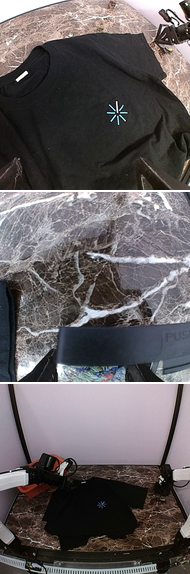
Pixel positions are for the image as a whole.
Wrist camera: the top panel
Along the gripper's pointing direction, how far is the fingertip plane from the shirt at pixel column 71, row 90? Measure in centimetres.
roughly 20.7 cm
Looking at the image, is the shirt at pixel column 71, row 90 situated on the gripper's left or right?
left
